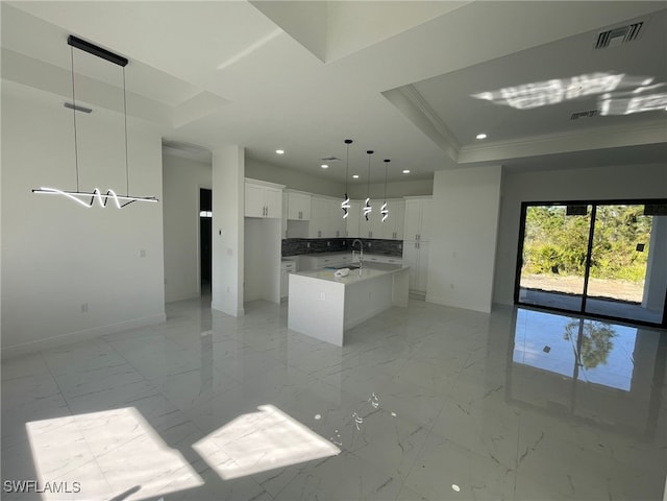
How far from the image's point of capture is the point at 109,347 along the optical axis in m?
3.60

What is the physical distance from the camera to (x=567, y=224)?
5.93m

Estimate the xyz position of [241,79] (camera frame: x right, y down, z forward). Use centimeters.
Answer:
(-87, -161, 263)

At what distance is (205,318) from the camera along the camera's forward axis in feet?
15.9

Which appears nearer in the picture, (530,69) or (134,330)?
(530,69)

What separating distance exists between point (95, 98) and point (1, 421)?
11.3 ft

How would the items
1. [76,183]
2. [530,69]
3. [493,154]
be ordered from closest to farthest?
[530,69] < [76,183] < [493,154]

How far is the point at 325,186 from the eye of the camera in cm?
796

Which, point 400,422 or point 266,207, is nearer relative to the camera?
point 400,422

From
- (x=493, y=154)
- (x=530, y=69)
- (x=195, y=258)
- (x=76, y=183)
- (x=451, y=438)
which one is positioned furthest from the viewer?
(x=195, y=258)

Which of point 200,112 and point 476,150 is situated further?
point 476,150

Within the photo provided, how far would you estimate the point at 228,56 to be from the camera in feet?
7.57

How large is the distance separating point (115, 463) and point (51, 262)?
286 centimetres

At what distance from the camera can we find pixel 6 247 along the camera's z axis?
314 cm

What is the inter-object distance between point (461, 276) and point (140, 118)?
21.1 ft

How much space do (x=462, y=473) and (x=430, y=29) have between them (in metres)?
3.03

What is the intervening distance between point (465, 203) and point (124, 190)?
6191mm

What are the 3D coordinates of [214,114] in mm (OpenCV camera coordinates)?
(-1508, -1718, 3518)

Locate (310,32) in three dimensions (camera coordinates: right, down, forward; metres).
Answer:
(-0.18, -1.66, 2.13)

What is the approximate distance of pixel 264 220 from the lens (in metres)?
6.20

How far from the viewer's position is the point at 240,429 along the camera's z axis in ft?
7.43

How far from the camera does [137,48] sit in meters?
2.24

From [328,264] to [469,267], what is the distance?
3.15 metres
